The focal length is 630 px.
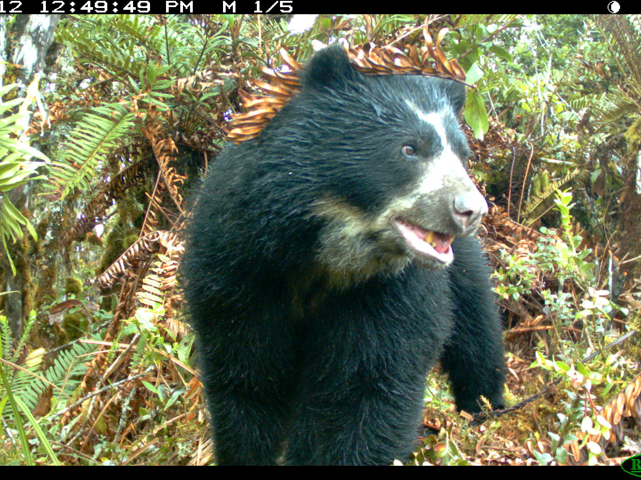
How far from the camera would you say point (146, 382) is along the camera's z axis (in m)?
4.21

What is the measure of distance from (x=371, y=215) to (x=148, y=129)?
2911 millimetres

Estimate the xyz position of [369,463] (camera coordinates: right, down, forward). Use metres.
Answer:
(0.23, 1.07, 3.01)

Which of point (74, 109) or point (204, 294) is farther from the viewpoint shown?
point (74, 109)

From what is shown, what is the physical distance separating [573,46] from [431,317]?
21.8 ft

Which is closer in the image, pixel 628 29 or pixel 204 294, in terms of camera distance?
pixel 204 294

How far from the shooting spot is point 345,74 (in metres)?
3.06

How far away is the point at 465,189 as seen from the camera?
8.84 ft

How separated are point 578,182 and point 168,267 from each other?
4001 millimetres

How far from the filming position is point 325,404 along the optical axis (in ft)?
10.2

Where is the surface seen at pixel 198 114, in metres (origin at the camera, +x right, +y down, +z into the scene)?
(-1.03, -1.06, 5.26)

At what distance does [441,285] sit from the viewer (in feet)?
11.1

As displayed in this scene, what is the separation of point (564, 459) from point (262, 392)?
4.83ft

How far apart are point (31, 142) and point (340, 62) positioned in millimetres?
3379

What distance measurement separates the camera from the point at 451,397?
4845 mm

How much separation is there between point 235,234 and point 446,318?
1262mm

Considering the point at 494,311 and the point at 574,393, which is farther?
the point at 494,311

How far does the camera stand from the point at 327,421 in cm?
309

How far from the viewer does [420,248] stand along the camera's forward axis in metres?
2.74

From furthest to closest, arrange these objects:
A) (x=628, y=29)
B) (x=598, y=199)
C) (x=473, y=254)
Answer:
1. (x=598, y=199)
2. (x=628, y=29)
3. (x=473, y=254)

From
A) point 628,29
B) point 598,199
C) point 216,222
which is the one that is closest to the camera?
point 216,222

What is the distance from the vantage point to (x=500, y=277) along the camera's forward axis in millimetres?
4600

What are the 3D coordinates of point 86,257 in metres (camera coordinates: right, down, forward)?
(-3.49, 0.26, 9.22)
